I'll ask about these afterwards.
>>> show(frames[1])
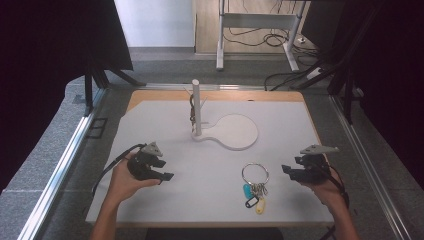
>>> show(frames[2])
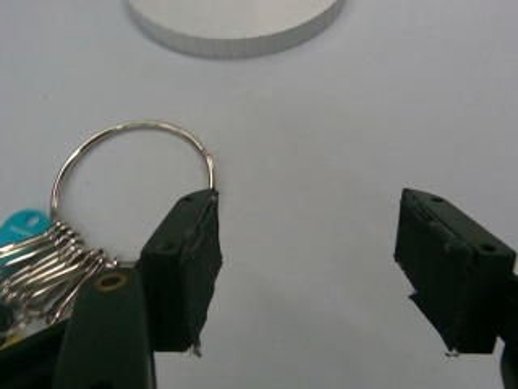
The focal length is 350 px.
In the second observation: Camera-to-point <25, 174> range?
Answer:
20.6 cm
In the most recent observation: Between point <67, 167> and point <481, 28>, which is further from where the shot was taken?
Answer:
point <481, 28>
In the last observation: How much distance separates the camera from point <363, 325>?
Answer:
16.2 cm
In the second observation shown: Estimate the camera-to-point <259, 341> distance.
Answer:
16.2 cm
